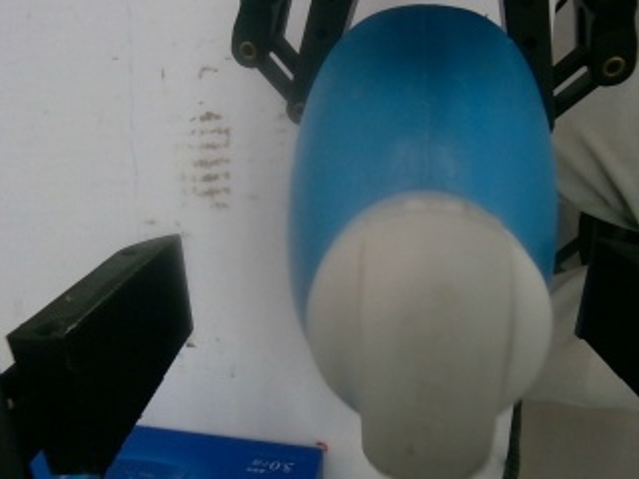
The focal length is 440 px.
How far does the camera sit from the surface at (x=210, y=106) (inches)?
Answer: 12.8
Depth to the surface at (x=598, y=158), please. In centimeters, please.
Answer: 40.8
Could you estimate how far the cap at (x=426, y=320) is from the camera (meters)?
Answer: 0.048
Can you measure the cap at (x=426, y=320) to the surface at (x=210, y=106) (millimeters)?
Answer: 311
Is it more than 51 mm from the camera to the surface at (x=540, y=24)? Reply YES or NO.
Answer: YES
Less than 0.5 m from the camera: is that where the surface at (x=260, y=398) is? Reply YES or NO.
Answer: YES
